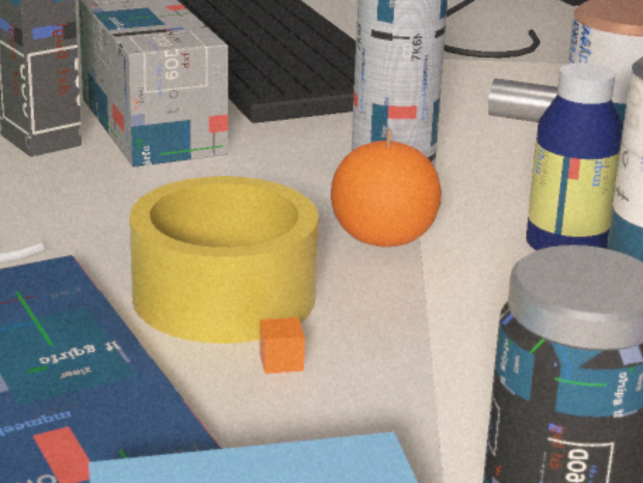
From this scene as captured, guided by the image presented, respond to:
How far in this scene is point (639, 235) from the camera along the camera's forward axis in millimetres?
668

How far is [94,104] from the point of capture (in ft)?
3.028

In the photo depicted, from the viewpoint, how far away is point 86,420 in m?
0.575

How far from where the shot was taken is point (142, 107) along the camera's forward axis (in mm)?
836

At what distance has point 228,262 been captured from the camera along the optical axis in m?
0.641

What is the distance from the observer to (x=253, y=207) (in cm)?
72.0

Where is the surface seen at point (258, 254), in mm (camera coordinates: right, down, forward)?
(-30, 6, 643)

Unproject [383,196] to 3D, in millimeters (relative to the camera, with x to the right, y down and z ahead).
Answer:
(34, -24, 725)

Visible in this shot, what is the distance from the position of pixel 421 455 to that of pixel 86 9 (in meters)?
0.456

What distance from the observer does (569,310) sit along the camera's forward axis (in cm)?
47.0

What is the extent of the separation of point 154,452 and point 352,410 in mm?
101

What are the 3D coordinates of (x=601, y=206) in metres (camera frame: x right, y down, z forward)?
(0.156, -0.020, 0.742)

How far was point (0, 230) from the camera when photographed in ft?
2.510

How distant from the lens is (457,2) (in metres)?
1.214
